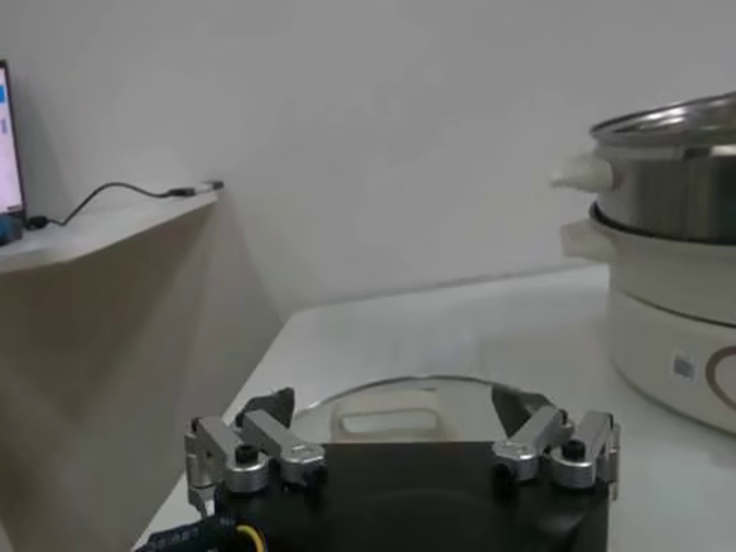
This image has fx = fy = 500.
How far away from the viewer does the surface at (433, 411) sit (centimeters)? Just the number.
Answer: 35.9
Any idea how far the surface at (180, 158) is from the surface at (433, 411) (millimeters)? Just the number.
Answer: 601
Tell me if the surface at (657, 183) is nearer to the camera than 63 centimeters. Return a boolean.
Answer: True
